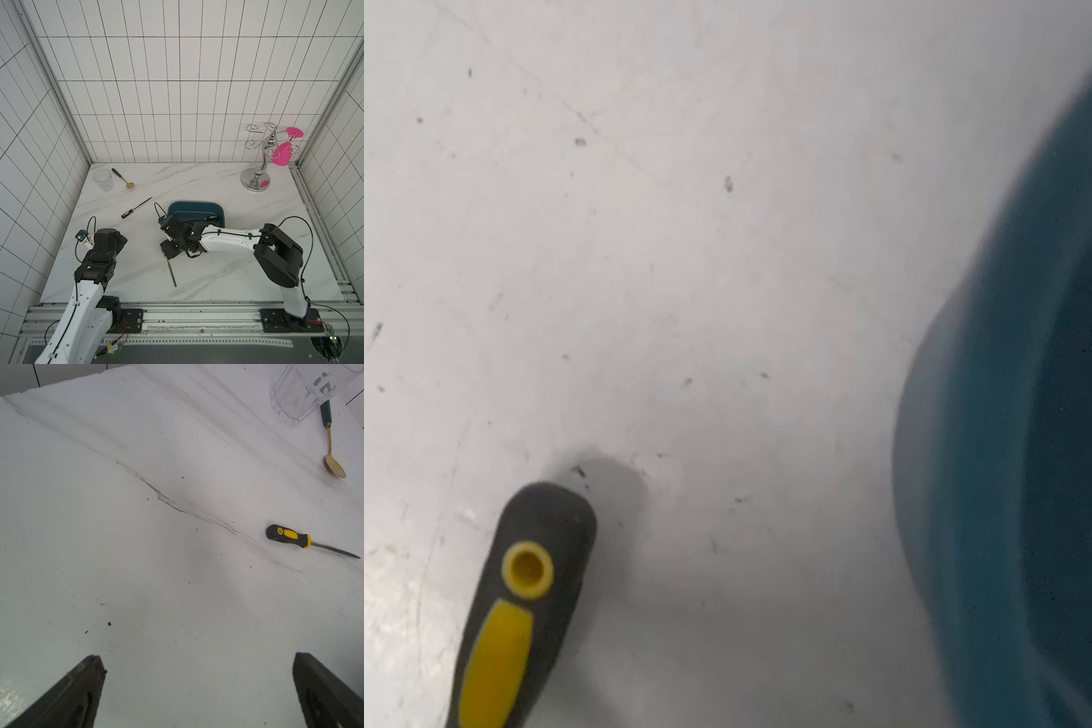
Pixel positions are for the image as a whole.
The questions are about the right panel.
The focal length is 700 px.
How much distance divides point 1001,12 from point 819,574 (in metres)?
0.089

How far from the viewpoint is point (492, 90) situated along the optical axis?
0.123 meters

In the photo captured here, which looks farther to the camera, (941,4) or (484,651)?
(941,4)

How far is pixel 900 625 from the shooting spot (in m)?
0.120

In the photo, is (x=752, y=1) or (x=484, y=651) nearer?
(x=484, y=651)

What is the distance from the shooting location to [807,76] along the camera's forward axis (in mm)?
123

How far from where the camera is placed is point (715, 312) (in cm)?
12.1

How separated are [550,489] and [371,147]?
69mm

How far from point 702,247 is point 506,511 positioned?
54 millimetres

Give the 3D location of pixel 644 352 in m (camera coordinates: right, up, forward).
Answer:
(-0.015, 0.002, 0.121)

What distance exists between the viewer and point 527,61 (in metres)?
0.124

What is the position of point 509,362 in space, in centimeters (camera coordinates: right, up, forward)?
(-4.0, 0.0, 12.0)

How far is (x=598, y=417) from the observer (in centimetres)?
12.0

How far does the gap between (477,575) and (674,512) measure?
0.122ft

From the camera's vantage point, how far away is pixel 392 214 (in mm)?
121

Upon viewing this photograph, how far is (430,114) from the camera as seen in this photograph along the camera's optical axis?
0.403ft

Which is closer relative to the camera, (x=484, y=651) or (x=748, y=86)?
(x=484, y=651)

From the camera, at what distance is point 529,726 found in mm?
117

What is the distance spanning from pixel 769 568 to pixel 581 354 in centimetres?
4.7

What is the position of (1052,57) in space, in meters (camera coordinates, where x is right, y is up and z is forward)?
(0.049, 0.044, 0.123)

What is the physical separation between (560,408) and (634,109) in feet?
0.167
